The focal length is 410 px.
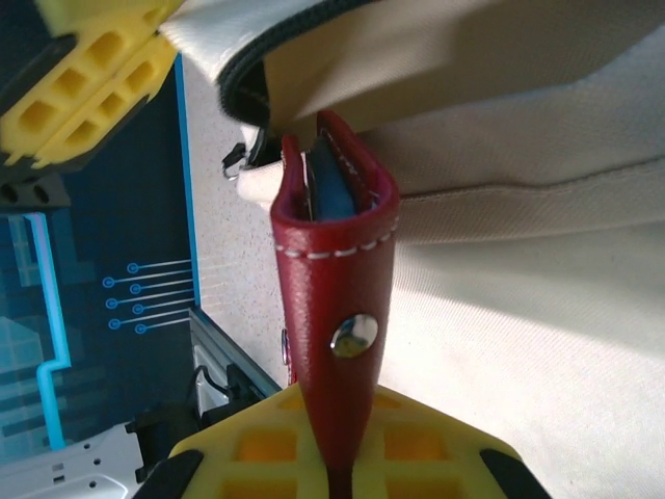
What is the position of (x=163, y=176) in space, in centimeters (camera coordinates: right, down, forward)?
(-28.7, -13.0, 68.2)

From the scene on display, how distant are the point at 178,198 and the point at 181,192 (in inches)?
0.41

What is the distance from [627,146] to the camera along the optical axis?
8.7 cm

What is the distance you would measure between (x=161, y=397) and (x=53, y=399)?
16.9 cm

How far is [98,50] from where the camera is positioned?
0.097m

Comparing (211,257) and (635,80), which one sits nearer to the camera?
(635,80)

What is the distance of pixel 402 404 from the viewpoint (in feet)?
0.258

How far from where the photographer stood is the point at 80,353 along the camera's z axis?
65.8cm

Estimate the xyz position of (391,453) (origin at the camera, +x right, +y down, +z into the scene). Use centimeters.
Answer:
(1.0, 3.4, 6.9)

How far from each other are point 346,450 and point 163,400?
0.796 m

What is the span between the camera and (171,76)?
0.657 m

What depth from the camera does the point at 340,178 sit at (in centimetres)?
7.3

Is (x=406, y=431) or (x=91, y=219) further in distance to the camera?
(x=91, y=219)

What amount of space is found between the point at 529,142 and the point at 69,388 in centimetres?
77.3

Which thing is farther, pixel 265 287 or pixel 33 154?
pixel 265 287

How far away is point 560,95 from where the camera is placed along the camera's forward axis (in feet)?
0.300

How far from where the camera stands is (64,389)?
2.138 feet

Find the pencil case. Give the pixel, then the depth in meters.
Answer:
(338, 281), 0.051 meters
